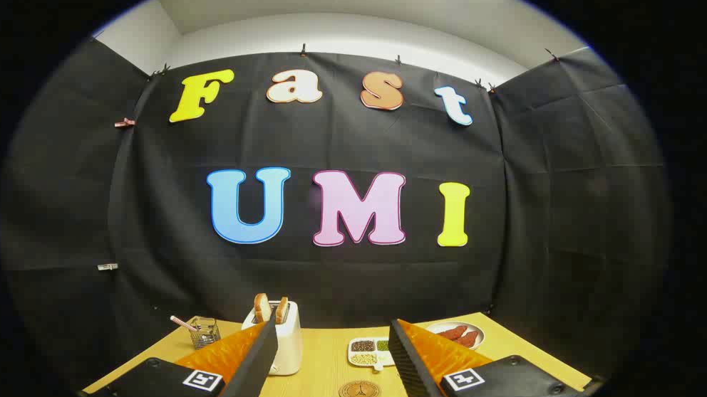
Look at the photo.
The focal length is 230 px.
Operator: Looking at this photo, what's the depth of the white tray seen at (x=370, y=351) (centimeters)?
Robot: Maybe 45 cm.
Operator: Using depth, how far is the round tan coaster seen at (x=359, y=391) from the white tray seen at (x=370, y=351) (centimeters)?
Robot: They're about 15 cm apart.
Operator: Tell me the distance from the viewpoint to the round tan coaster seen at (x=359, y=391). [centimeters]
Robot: The depth is 30 cm.
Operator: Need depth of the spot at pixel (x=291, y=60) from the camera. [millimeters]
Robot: It's about 862 mm away.
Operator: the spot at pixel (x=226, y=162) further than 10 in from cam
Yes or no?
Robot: yes
